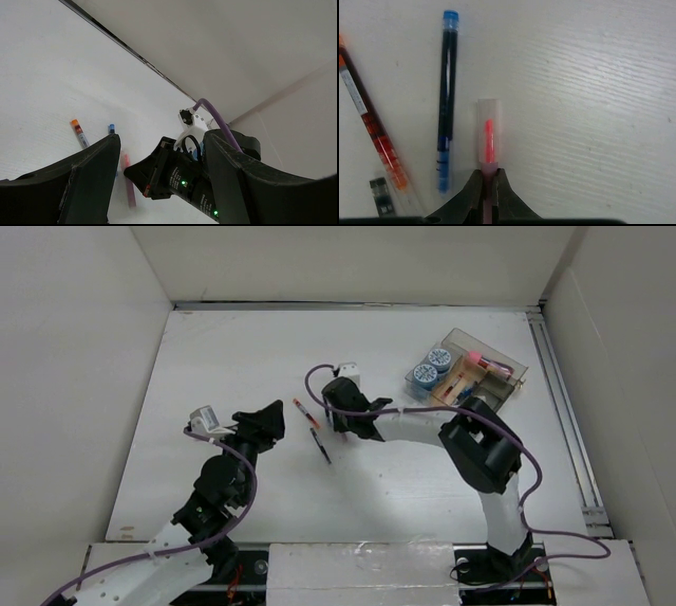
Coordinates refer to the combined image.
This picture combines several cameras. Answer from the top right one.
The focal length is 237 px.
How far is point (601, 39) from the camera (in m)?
0.140
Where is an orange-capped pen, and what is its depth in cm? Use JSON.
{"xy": [364, 112], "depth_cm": 15.0}
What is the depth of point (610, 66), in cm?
14.1
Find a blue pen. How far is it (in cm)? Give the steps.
Location: (446, 101)
Edge pixels: (443, 193), (451, 10)
Span in pixels = sqrt((451 - 443)^2 + (193 - 10)^2) = 183 px
Physical span: about 11.4 cm
Distance from the camera = focal length * physical span / span in pixels = 237 * 11.4 / 183 = 14.8 cm
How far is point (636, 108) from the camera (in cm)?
14.2
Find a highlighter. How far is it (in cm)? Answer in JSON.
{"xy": [489, 133], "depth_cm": 15.0}
